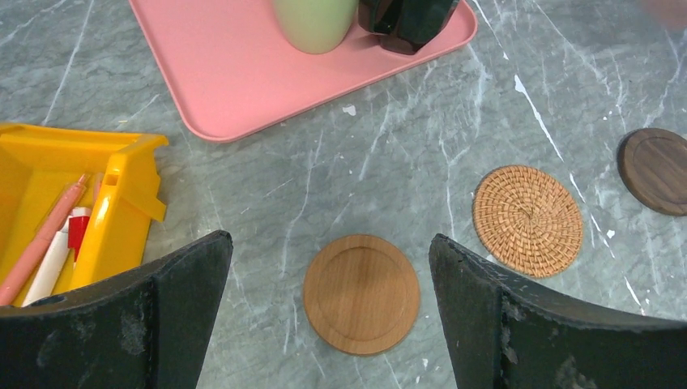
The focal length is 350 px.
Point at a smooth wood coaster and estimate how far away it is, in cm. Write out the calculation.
Position in the image: (361, 288)
Endpoints: (361, 235), (361, 355)
Size in pixels = 355 − 235 = 120 px
Actual size ≈ 8.9 cm
Distance from the camera = focal length × actual size ÷ size in pixels = 350 × 8.9 ÷ 120 = 26.0 cm
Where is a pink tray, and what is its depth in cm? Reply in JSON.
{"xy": [244, 81], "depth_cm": 32.3}
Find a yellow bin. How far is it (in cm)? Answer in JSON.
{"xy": [49, 156], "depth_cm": 25.6}
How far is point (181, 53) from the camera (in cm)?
32.5
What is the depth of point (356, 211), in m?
0.29
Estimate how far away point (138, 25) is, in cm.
33.5
